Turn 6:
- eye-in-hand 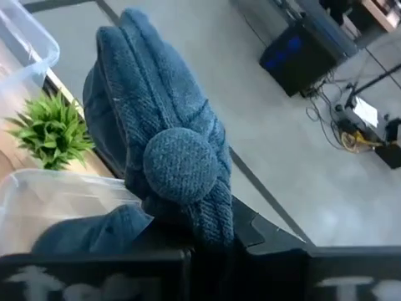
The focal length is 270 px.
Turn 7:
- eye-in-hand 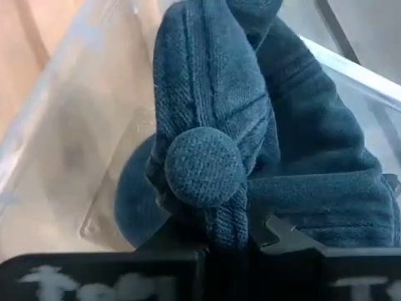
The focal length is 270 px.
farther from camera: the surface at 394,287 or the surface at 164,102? surface at 164,102
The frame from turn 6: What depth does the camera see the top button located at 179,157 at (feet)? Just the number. 0.2
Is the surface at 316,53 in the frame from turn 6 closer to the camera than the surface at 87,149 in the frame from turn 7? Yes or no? No.
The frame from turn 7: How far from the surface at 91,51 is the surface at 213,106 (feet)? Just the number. 0.8
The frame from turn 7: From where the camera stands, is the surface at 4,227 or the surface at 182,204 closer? surface at 182,204
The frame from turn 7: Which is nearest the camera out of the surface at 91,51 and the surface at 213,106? surface at 213,106
